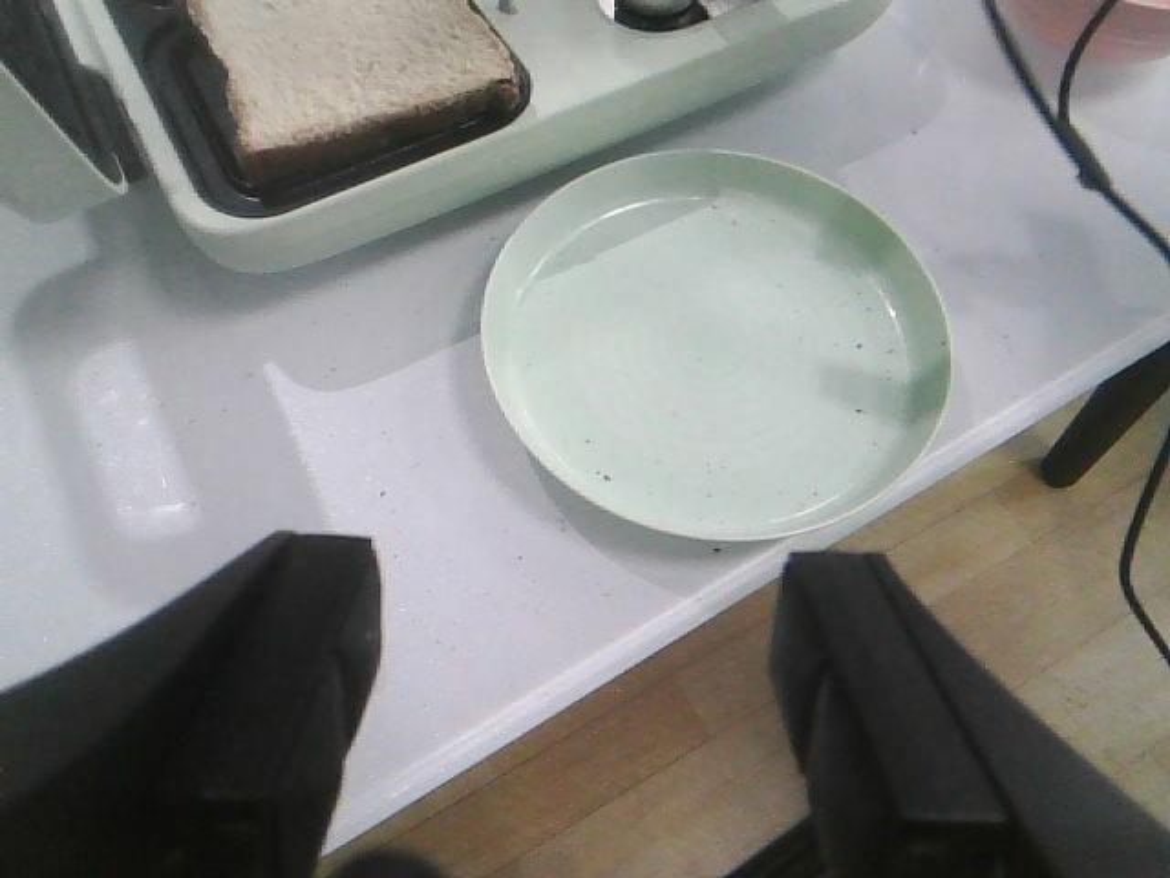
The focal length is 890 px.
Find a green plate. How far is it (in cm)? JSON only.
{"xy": [717, 348], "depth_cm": 37.0}
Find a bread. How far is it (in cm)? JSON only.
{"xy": [335, 81], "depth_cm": 33.1}
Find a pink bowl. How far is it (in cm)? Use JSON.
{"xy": [1136, 32], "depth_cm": 41.3}
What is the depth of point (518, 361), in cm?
36.3
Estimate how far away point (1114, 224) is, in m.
0.41
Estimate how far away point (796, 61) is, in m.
0.42
